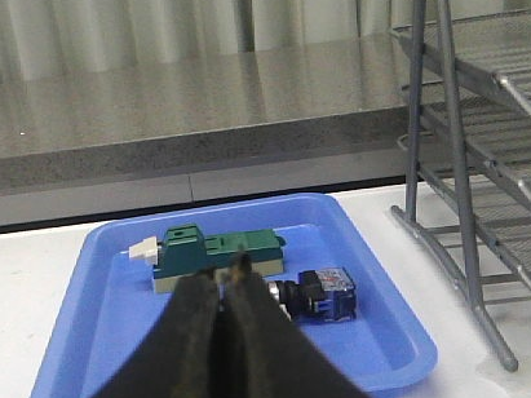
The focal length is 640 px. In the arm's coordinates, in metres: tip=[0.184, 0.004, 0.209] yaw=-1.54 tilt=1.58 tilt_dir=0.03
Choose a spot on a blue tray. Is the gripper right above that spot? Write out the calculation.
Blue tray: at (94, 354)
Where the gripper would land: below the image
Gap right in the image: about -0.112 m
Gap up in the image: about 0.316 m
Image right, in the arm's axes = (cos(yaw), sin(yaw)) = (cos(-1.54), sin(-1.54)) = (0.031, -1.000)
Image up, in the arm's axes = (-sin(yaw), cos(yaw)) = (1.000, 0.031)
Move = gap right * image right + gap up * image up = -0.112 * (0.031, -1.000) + 0.316 * (1.000, 0.031) = (0.313, 0.122) m
Goal = tip + move = (0.184, 0.004) + (0.313, 0.122) = (0.497, 0.126) m
Distance to move = sqrt(0.313^2 + 0.122^2) = 0.336 m
Lined up (within 0.02 m)? 0.336 >= 0.02, so no
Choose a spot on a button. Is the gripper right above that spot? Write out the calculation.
Button: at (323, 292)
Where the gripper would land: below the image
Gap right in the image: about 0.065 m
Gap up in the image: about 0.323 m
Image right, in the arm's axes = (cos(yaw), sin(yaw)) = (cos(-1.54), sin(-1.54)) = (0.031, -1.000)
Image up, in the arm's axes = (-sin(yaw), cos(yaw)) = (1.000, 0.031)
Move = gap right * image right + gap up * image up = 0.065 * (0.031, -1.000) + 0.323 * (1.000, 0.031) = (0.325, -0.055) m
Goal = tip + move = (0.184, 0.004) + (0.325, -0.055) = (0.509, -0.051) m
Distance to move = sqrt(0.325^2 + (-0.055)^2) = 0.330 m
Lined up (within 0.02 m)? 0.330 >= 0.02, so no
